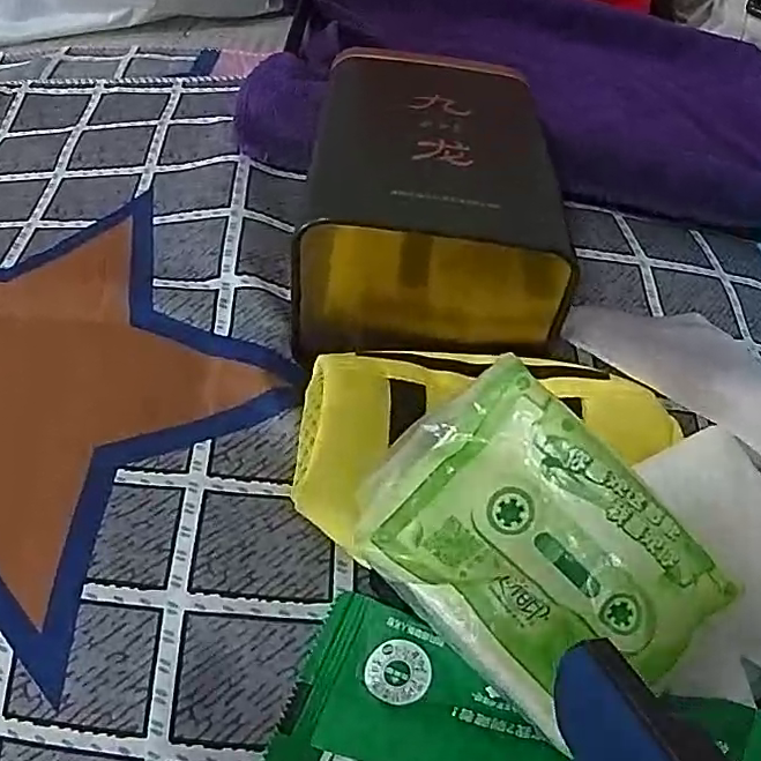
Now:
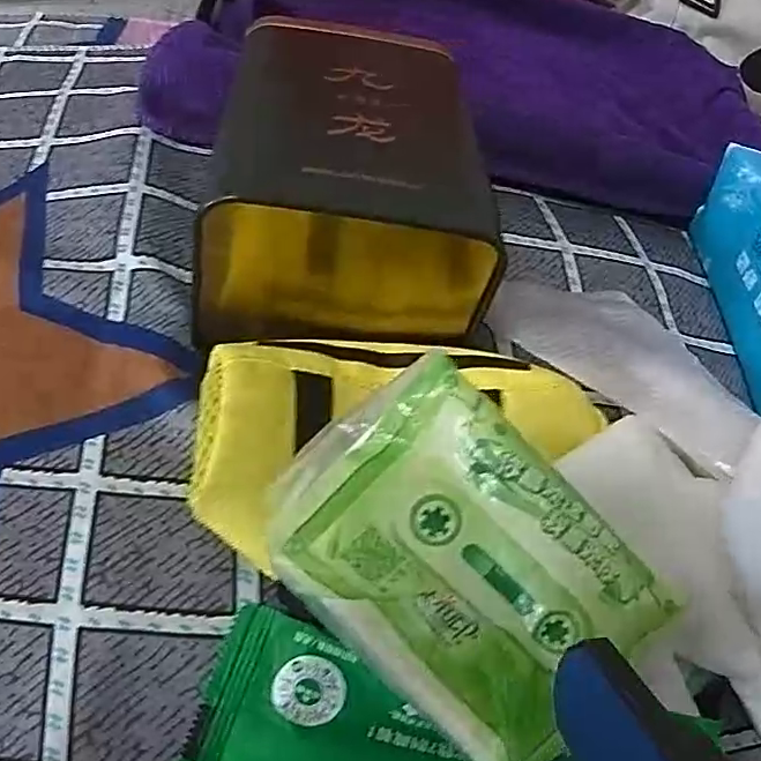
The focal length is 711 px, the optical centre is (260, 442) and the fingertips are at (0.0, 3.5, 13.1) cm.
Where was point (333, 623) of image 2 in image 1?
[420, 608]
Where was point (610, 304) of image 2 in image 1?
[685, 315]
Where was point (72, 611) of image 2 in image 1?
[179, 597]
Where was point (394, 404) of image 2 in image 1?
[472, 405]
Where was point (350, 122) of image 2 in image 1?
[432, 148]
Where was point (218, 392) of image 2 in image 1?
[320, 398]
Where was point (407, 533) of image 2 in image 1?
[484, 523]
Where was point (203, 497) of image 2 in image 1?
[303, 493]
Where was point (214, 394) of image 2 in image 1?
[315, 400]
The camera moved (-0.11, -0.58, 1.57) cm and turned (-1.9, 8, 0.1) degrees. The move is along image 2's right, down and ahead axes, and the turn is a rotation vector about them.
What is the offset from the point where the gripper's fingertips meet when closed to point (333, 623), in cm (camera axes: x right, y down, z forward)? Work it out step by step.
Match in image 1: (420, 608)
Lens distortion: small
With the camera's turn undone = (420, 608) rotated by (1.9, -8, -0.1) degrees = (318, 580)
Disparity in y = 580 − 623 = -43 px
Pixels from centre = 580 − 442 = 138 px
Depth = (focal length × move down − pixels from centre × move ahead) / disparity = (711 × (-0.58) − 138 × 1.57) / (-43) = (-412.38 − 216.66) / (-43) = -629.04 / (-43) = 14.6 cm
Right of the camera = (x − centre x) × depth / focal length = (333 − 260) × 14.6 / 711 = 1.5 cm
Down from the camera = (y − centre y) × depth / focal length = (623 − 442) × 14.6 / 711 = 3.7 cm
From the fingertips = (right, down, depth) − fingertips = (1.5, 3.7, 14.6) − (0.0, 3.5, 13.1) = (1.5, 0.2, 1.5) cm
Between the fingers? maybe
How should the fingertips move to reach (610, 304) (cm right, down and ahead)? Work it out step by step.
Match in image 1: (685, 315)
Lens distortion: too large to triangulate
Depth by eye ≈ 23.5 cm
Right of the camera ≈ 12.8 cm
Down from the camera ≈ -5.1 cm
From the fingertips = (right, down, depth) − fingertips = (12.8, -5.1, 23.5) − (0.0, 3.5, 13.1) = (12.8, -8.6, 10.4) cm
Between the fingers? no
